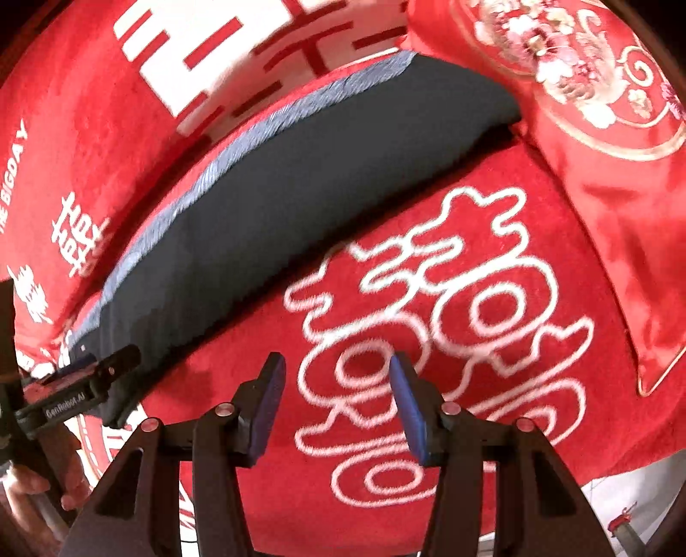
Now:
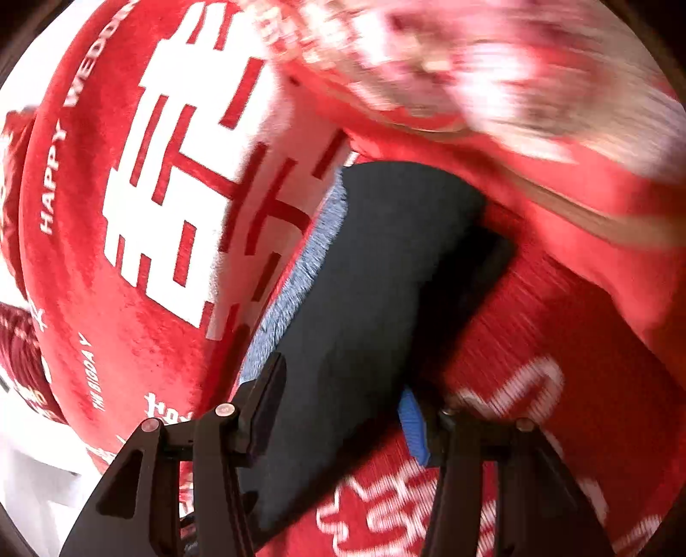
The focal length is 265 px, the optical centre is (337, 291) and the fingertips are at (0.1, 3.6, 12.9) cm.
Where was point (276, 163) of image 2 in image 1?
[342, 19]
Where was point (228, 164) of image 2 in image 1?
out of view
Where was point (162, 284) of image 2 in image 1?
[165, 63]
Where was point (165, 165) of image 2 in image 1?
out of view
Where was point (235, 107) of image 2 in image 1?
out of view
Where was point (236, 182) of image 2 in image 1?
[305, 12]
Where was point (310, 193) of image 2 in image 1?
[340, 54]
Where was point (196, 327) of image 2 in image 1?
[172, 115]
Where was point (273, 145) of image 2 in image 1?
[351, 7]
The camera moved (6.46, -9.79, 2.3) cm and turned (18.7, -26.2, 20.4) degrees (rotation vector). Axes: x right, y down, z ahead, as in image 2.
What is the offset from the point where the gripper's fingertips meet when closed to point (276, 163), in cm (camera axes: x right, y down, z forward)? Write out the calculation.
Same point in image 1: (342, 19)
Lens distortion: too large to triangulate
Depth ≈ 22.1 cm
Right of the camera ≈ -5.6 cm
Down from the camera ≈ -11.9 cm
Offset = (right, down, depth) − fingertips = (-5.6, -11.9, 22.1) − (0.1, 3.6, 12.9) = (-5.7, -15.5, 9.2) cm
Between the fingers? no
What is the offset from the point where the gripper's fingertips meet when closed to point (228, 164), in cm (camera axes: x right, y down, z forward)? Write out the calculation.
Same point in image 1: out of view, so can't triangulate
Depth ≈ 20.7 cm
Right of the camera ≈ -10.0 cm
Down from the camera ≈ -11.7 cm
Offset = (right, down, depth) − fingertips = (-10.0, -11.7, 20.7) − (0.1, 3.6, 12.9) = (-10.1, -15.3, 7.8) cm
Between the fingers? no
